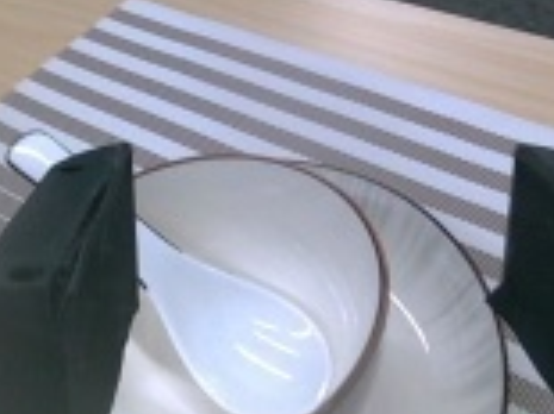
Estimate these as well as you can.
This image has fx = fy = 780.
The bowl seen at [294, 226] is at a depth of 269 mm.
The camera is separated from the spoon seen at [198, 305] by 265 mm.
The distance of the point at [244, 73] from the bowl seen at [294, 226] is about 177 mm.
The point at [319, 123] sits 391 mm from the camera.
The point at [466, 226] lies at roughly 335 mm from the camera.
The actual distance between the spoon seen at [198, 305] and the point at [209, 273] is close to 12 mm.
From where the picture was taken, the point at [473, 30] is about 426 mm away.
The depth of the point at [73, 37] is 470 mm.
